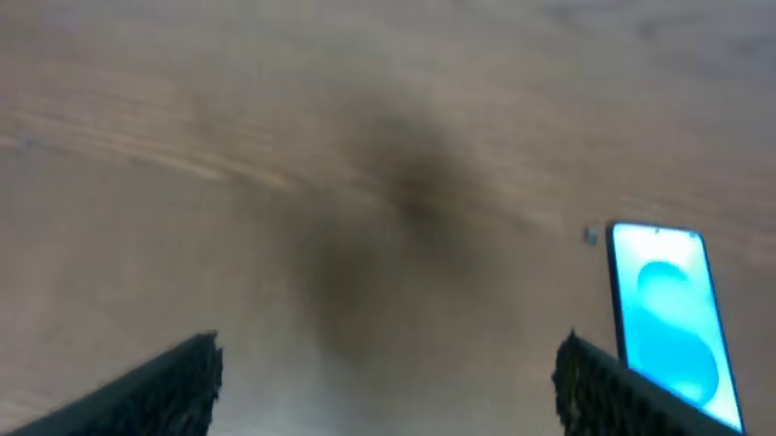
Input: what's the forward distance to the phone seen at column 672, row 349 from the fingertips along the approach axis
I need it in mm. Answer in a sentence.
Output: Measured along the approach axis, the fingertips are short of the phone seen at column 672, row 349 by 132 mm.
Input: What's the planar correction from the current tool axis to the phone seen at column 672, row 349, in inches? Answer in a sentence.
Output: The alignment correction needed for the phone seen at column 672, row 349 in the tool frame is 7.7 in to the right and 5.0 in down.
